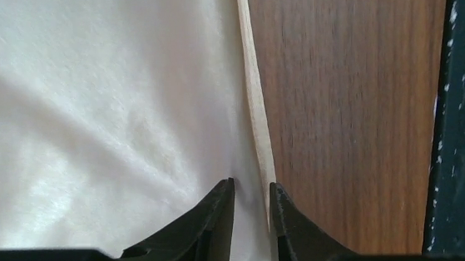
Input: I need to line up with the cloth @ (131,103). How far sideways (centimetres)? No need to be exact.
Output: 6 cm left
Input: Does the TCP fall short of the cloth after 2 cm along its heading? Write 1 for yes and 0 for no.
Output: 1
